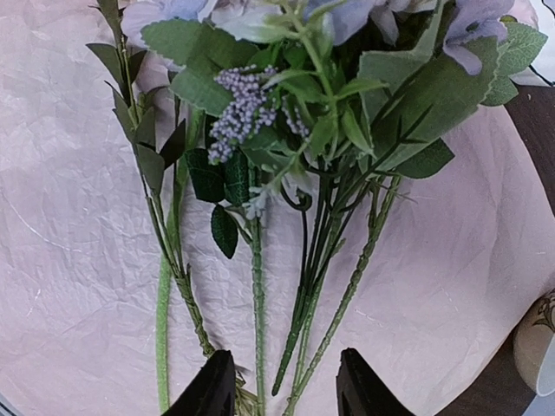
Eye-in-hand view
Q1. does point x=387, y=274 sit further than 30cm away from the lens
(yes/no)
A1. No.

Q2. depth from camera for point x=25, y=232
(in cm)
A2. 15.3

Q3. Estimate the distance that separates point x=387, y=274 and point x=443, y=58. (in cm)
A3. 16.4

Q4. What depth would a depth sensor at the camera report for point x=505, y=147, in cm?
A4. 21.5

Q5. How far does point x=505, y=147 sit from point x=66, y=54, in cm?
A5. 36.9

Q6. How far from point x=25, y=232 is point x=142, y=347, in cm?
A6. 11.9

Q7. From where this photo was taken, how far away is point x=272, y=79, in cm?
A7. 7.1

Q8. Depth reading at point x=443, y=58, in cm?
A8. 6.8

